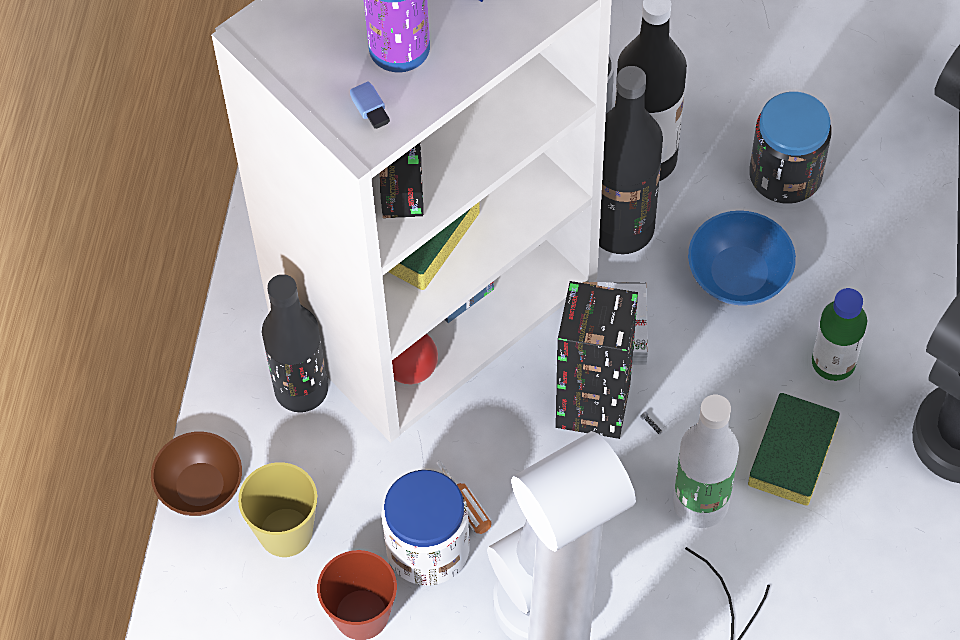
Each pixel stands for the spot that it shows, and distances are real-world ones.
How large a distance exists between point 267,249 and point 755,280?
0.564m

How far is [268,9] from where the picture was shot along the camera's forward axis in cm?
219.0

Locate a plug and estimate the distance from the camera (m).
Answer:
(370, 104), 2.125 m

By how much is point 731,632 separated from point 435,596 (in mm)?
313

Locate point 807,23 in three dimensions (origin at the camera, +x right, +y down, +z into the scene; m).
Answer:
(0.393, -0.356, 2.837)

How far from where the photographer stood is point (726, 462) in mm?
2404

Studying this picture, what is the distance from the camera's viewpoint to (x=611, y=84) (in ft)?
8.957

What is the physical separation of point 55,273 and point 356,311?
398mm

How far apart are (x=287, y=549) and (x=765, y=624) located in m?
0.508

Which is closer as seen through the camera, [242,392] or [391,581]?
[391,581]

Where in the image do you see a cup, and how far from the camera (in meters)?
(279, 507), 2.542 meters

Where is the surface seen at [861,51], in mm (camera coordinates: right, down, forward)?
(454, -320, 2816)

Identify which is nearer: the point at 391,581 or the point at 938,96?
the point at 391,581

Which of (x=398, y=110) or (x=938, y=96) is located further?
(x=938, y=96)

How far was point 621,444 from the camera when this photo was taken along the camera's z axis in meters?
2.579

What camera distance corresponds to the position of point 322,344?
2554 mm

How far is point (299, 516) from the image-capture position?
100.06 inches

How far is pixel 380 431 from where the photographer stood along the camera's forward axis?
2.589m

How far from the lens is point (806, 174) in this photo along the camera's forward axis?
266.2cm
